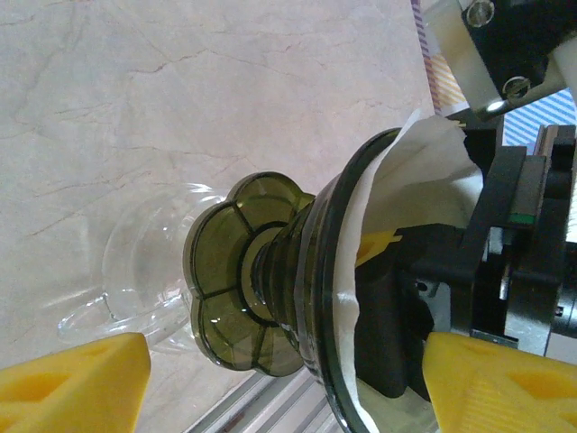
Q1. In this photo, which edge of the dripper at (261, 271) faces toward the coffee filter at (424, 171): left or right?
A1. right

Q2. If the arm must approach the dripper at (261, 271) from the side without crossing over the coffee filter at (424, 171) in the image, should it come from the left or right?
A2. left

